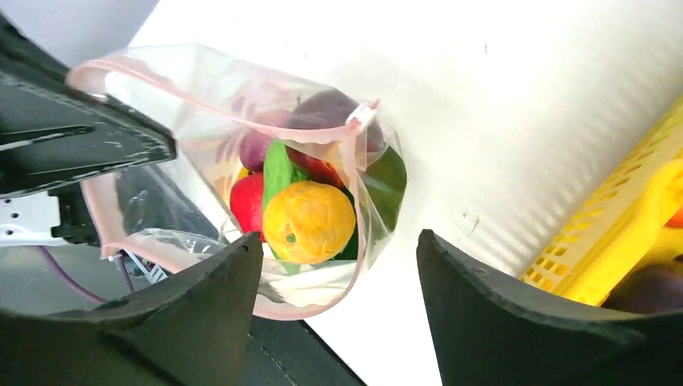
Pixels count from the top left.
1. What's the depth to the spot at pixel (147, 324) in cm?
6.0 centimetres
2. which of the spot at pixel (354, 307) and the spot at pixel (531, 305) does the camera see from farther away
the spot at pixel (354, 307)
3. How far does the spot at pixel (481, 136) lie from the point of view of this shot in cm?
41.0 centimetres
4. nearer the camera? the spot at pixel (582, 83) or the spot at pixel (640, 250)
the spot at pixel (640, 250)
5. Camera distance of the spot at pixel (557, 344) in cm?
5.1 centimetres
